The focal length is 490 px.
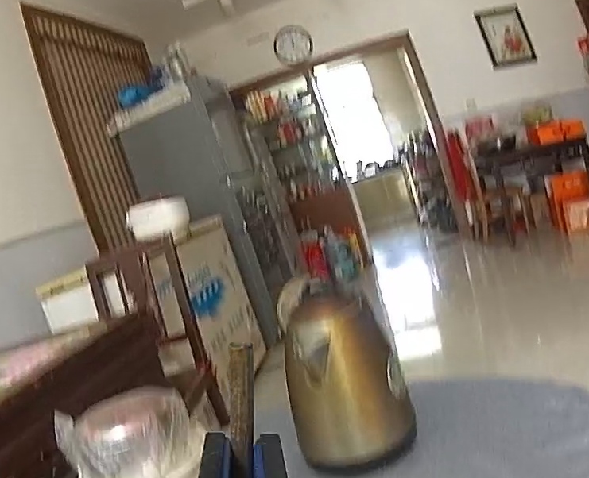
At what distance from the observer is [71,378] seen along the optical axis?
751 millimetres

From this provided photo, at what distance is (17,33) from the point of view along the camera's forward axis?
232.2 centimetres

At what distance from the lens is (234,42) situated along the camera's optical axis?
451.9cm

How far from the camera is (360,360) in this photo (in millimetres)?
535

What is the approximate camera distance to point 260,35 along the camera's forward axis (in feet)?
14.63

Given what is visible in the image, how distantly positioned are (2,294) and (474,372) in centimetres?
201.4

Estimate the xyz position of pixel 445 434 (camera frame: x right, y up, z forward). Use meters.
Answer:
(0.196, -0.238, 0.560)

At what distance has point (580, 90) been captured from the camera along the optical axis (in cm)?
394.7

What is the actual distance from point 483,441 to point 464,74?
430.1 cm

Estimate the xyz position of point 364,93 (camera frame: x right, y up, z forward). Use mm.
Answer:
(706, 1451, 4673)

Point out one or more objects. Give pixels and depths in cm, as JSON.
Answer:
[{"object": "slim upright stick", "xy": [242, 394], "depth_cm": 12.7}]

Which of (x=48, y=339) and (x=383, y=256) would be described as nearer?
(x=48, y=339)

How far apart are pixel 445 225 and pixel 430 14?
2067mm

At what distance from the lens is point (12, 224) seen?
6.454 ft

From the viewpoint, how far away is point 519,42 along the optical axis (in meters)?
4.01

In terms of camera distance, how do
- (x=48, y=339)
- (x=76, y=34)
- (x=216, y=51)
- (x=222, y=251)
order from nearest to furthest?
(x=48, y=339)
(x=222, y=251)
(x=76, y=34)
(x=216, y=51)

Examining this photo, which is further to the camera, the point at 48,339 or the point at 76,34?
the point at 76,34

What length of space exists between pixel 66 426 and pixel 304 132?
14.226 feet
